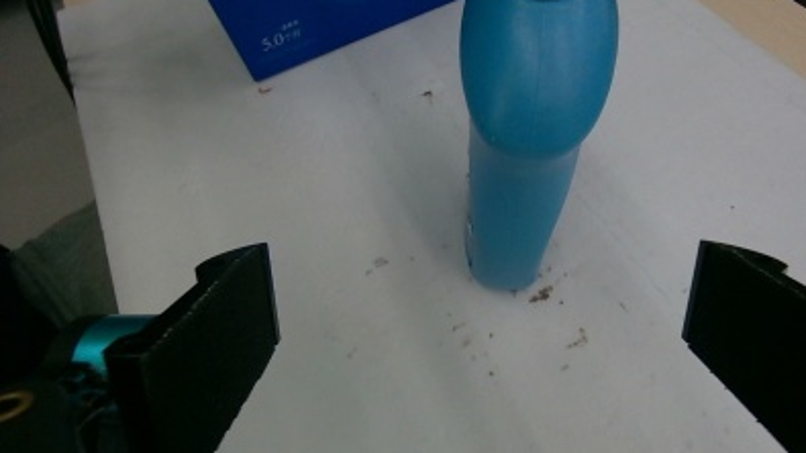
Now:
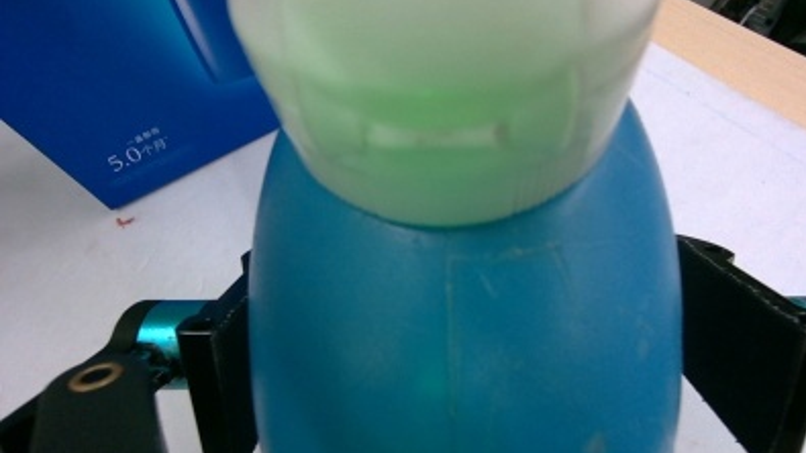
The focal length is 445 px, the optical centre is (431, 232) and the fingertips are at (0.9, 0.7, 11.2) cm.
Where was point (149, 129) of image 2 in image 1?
[293, 20]
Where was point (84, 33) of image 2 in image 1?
out of view
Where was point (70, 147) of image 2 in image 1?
[242, 27]
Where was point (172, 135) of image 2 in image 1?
[306, 27]
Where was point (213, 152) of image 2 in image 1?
[330, 44]
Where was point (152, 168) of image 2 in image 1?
[287, 52]
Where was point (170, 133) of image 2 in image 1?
[305, 26]
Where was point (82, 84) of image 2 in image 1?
out of view
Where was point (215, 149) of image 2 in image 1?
[332, 42]
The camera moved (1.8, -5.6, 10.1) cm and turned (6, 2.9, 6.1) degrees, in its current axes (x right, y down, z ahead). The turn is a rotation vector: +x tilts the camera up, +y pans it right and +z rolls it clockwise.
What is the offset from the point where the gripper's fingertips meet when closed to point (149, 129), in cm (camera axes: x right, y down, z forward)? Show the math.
In image 1: (293, 20)
Lens distortion: small
Corrected for the turn = (293, 20) rotated by (-6, -2.9, -6.1) degrees = (255, 88)
Shift in x = 255 - 149 = 106 px
Pixels from centre = 255 - 431 = -176 px
Depth = (focal length · move right - pixels from centre · move ahead) / shift = (445 · 1.8 - (-176) · 10.1) / 106 = (801 - (-1777.6)) / 106 = 2578.6 / 106 = 24.3 cm
Right of the camera = (x - centre x) · depth / focal length = (149 - 431) · 24.3 / 445 = -15.4 cm
Down from the camera = (y - centre y) · depth / focal length = (129 - 232) · 24.3 / 445 = -5.6 cm
Offset = (right, down, depth) - fingertips = (-15.4, -5.6, 24.3) - (0.9, 0.7, 11.2) = (-16.3, -6.3, 13.1) cm
Would closing now pinch that exact spot? no
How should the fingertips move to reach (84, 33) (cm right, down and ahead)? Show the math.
In image 1: out of view, so can't triangulate
Depth ≈ 19.9 cm
Right of the camera ≈ -15.7 cm
Down from the camera ≈ -9.0 cm
Offset = (right, down, depth) - fingertips = (-15.7, -9.0, 19.9) - (0.9, 0.7, 11.2) = (-16.6, -9.7, 8.7) cm
Would closing now pinch that exact spot? no
